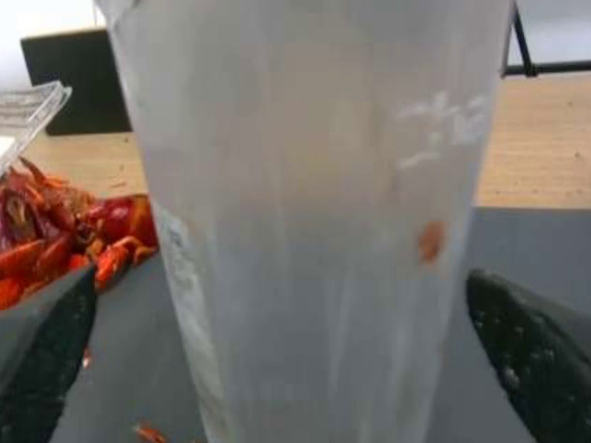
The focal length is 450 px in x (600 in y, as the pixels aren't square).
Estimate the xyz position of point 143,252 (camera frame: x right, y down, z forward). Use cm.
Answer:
(-9.1, 1.4, 26.2)

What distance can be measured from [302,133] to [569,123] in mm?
371

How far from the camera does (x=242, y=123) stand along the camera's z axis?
7.2cm

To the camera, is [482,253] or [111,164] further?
[111,164]

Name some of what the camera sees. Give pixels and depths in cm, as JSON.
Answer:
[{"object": "cup", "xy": [314, 231], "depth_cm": 7.9}]

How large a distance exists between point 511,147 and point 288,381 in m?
0.310

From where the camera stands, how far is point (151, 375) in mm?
193

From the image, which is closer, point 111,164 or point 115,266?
point 115,266

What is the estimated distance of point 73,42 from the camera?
435mm

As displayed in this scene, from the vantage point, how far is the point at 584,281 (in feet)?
0.741

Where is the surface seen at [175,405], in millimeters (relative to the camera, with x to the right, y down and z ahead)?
(-50, 57, 180)

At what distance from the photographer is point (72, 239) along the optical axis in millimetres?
236

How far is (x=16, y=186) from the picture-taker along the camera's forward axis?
25.1 cm

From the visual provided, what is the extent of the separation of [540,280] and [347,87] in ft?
0.634

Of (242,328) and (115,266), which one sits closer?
(242,328)

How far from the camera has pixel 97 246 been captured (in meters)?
0.243

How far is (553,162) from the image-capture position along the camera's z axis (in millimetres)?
327

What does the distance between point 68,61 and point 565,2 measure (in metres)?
2.312
